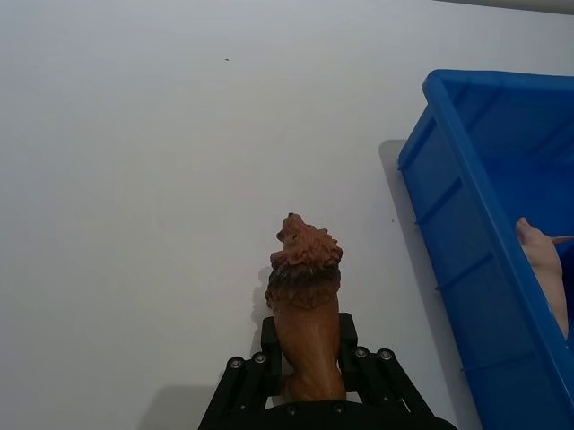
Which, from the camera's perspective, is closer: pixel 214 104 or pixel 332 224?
pixel 332 224

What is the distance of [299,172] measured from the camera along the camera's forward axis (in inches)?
9.23

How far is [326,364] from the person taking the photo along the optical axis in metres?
0.15

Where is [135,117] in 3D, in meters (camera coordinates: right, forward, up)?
(-0.101, 0.233, 0.061)

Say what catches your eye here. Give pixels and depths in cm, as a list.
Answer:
- reddish-brown doll (305, 322): 15.2 cm

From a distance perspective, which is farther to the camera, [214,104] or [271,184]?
[214,104]

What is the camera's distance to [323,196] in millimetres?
228

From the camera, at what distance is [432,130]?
0.675 feet

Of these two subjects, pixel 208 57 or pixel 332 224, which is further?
pixel 208 57

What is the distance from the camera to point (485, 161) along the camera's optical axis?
10.41 inches

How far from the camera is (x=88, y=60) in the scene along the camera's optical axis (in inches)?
9.89

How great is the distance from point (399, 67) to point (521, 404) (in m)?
0.27

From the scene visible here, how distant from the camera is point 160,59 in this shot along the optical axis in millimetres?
265

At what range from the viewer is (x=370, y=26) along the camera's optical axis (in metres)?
0.34

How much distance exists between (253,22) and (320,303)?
264 mm

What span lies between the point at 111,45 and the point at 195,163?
127 mm

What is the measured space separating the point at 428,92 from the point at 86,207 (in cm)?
20.0

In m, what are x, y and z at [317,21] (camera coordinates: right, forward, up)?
(0.027, 0.331, 0.177)
